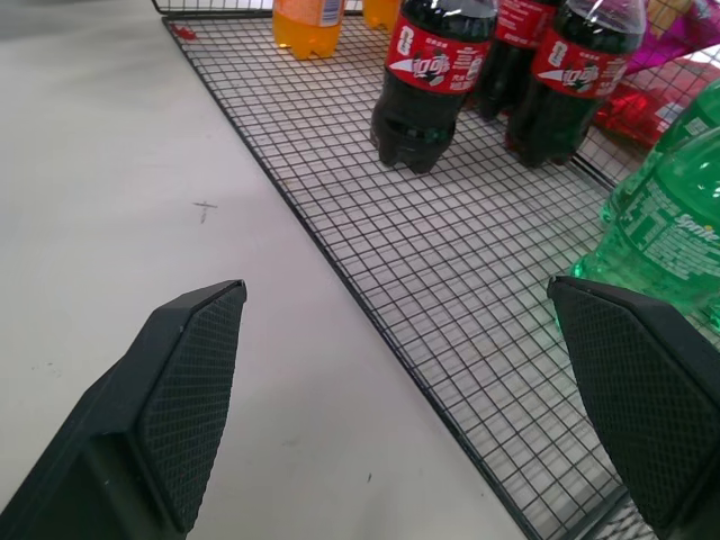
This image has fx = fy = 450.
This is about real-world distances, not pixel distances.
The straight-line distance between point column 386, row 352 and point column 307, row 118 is 207mm.
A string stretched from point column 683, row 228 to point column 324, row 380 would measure 168mm.
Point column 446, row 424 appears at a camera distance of 201mm.
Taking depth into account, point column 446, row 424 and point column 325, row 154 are 202mm apart.
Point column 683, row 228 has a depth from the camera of 186mm.
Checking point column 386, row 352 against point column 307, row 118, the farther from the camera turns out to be point column 307, row 118.
